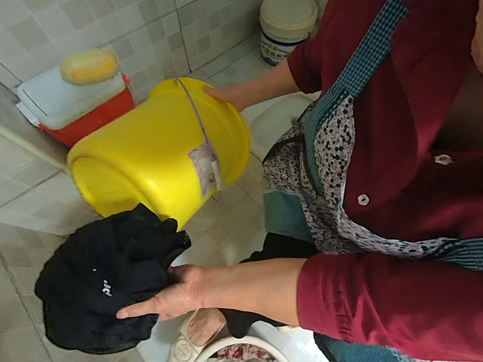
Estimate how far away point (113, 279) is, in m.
0.275
